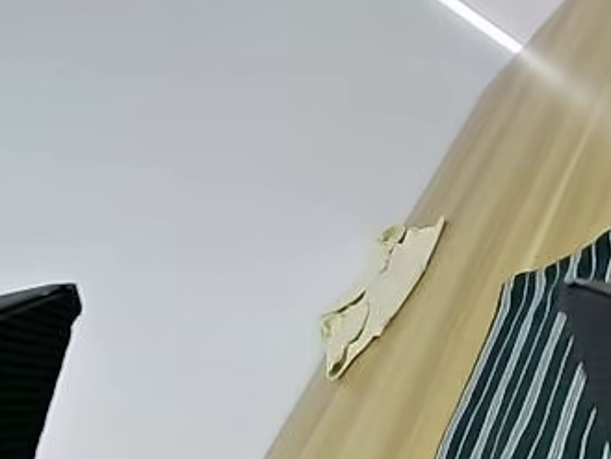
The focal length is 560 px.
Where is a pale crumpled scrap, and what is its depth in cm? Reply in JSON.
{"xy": [377, 296], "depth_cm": 70.1}
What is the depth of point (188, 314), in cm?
71.4
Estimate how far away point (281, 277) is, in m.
0.765
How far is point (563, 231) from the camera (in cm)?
38.8
